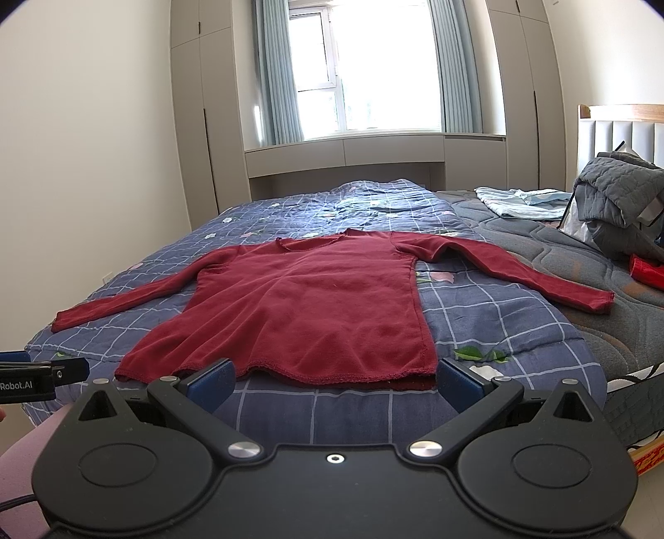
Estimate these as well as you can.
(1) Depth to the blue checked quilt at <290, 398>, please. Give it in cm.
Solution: 25.9 cm
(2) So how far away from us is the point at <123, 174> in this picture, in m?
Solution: 1.428 m
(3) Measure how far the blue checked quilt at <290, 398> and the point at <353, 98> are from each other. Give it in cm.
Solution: 264.3 cm
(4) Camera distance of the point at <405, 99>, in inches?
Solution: 86.6 in
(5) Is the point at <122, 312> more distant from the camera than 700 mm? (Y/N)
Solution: N
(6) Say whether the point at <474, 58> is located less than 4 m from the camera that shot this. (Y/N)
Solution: Y
